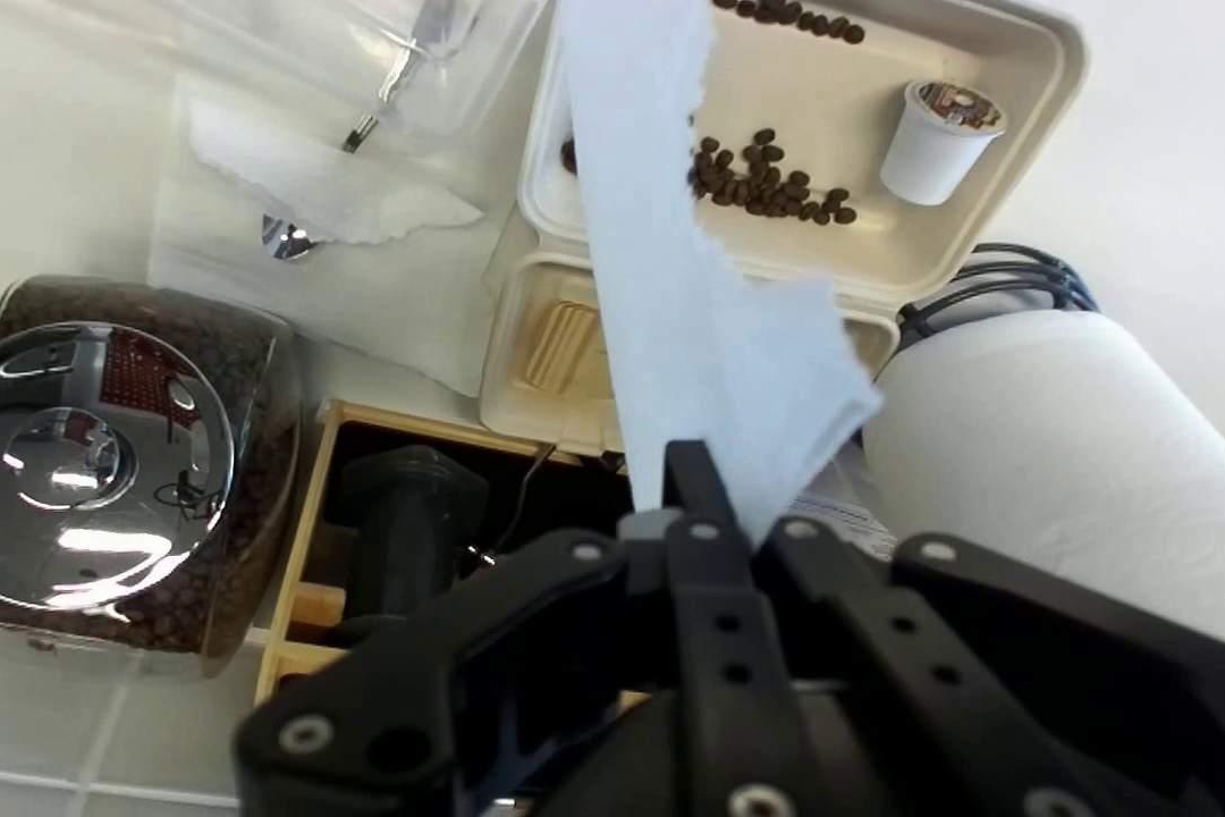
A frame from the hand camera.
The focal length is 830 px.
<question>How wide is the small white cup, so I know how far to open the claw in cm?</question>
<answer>4.1 cm.</answer>
